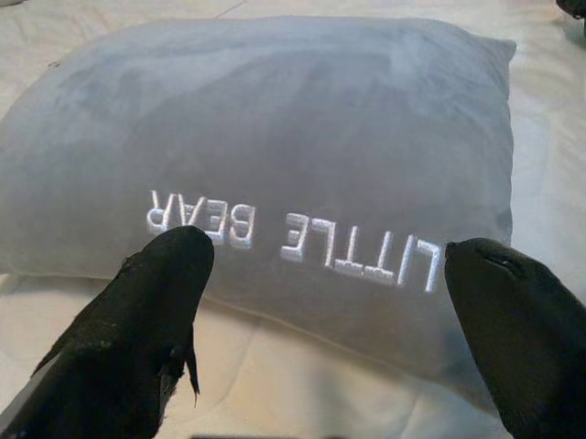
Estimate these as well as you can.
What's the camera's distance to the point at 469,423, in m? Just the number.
0.264
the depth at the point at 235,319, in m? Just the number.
0.294
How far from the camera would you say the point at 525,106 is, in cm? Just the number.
34.9
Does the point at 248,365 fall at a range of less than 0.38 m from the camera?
Yes.
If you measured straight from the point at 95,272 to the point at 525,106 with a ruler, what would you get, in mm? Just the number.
390
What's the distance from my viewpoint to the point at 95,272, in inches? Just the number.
9.8
